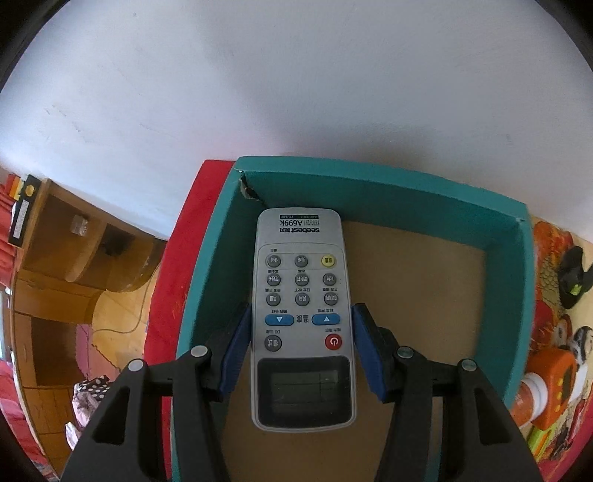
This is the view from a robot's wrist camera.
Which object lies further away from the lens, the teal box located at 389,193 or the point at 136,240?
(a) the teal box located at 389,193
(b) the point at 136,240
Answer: b
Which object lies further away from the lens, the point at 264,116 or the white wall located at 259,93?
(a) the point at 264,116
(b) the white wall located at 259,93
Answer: a
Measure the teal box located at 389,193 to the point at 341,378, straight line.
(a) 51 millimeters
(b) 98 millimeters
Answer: b
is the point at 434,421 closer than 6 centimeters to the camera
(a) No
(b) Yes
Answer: a
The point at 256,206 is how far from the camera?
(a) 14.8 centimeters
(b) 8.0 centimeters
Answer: a
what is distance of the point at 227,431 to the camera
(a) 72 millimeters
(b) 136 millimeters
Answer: b
